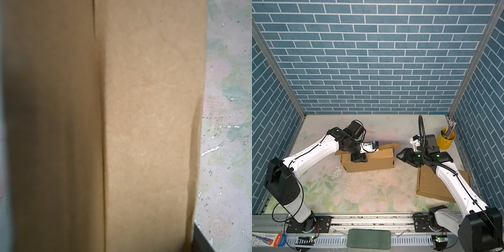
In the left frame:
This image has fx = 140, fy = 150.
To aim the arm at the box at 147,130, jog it 0 cm right and 6 cm up.
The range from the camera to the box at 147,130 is 6 cm.
